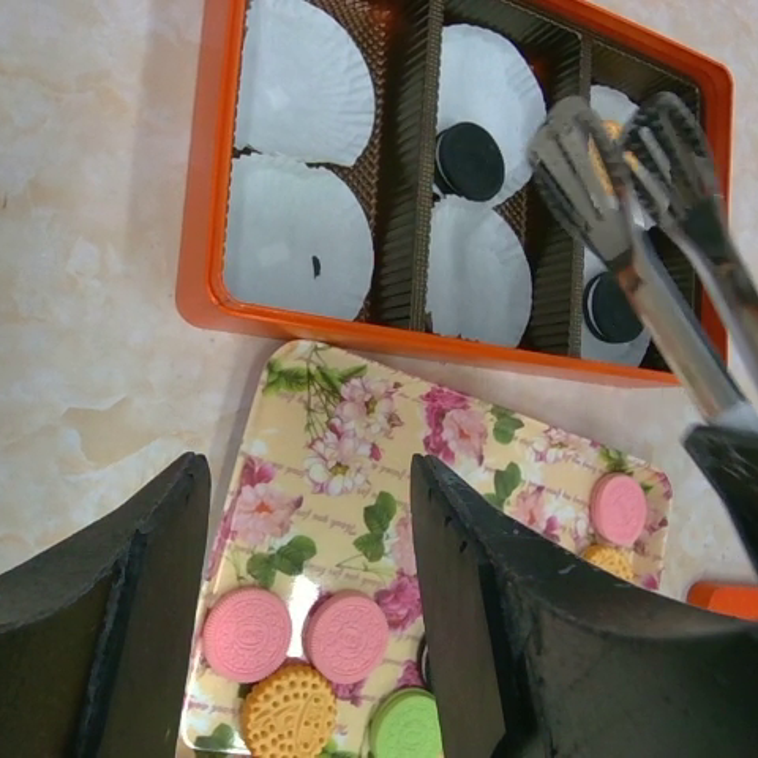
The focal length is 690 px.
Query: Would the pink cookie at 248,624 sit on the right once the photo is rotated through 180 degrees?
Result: Yes.
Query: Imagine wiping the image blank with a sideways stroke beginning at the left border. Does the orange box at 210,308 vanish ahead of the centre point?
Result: Yes.
